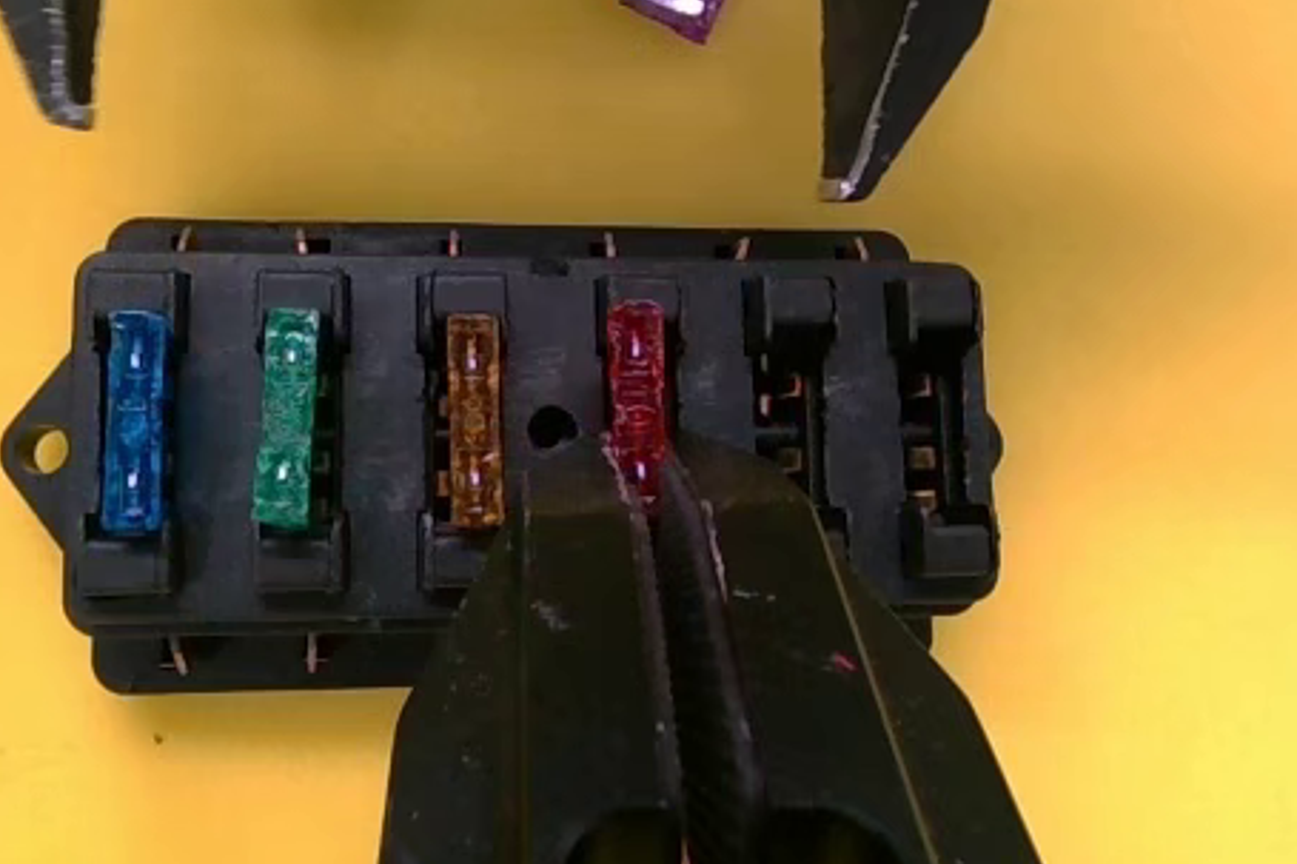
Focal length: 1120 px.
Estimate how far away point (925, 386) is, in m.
0.11
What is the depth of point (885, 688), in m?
0.07
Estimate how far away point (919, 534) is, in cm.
10.7
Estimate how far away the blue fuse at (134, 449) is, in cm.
10.1
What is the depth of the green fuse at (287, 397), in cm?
10.2
